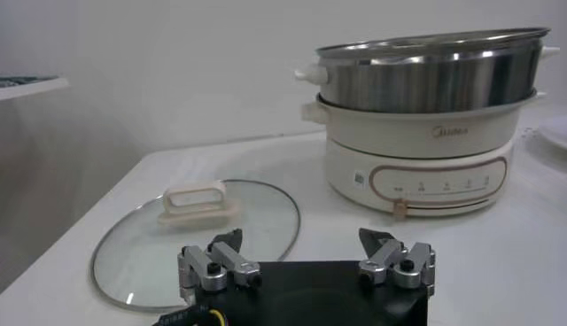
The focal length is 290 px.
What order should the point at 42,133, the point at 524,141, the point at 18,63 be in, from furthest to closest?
the point at 42,133, the point at 18,63, the point at 524,141

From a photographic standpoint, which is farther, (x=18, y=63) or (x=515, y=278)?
(x=18, y=63)

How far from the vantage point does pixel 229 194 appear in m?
0.510

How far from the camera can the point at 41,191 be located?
798 millimetres

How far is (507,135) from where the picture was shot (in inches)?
14.09

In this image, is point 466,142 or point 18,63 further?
point 18,63

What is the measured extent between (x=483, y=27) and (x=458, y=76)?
1.846 feet

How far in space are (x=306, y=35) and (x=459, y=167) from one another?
19.18 inches

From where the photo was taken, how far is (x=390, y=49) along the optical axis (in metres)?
0.315

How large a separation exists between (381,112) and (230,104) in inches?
18.89

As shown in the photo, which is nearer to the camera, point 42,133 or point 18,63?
point 18,63

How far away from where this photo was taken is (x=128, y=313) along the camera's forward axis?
0.298 meters

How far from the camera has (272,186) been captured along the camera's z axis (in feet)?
1.710

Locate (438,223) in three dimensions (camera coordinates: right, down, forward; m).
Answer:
(0.200, 0.076, 0.381)

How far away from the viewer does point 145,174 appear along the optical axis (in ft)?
2.074

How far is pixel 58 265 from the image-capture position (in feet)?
1.241

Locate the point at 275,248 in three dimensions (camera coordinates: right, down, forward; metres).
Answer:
(-0.013, 0.105, 0.369)

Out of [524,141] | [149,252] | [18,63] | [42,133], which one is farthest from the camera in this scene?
[42,133]

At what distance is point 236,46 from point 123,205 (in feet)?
1.411

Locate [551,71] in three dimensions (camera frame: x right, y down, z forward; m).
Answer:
(0.714, -0.254, 0.776)

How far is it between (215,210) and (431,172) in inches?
11.38

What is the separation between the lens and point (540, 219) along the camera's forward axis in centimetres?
36.7

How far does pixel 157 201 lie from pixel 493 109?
0.512m
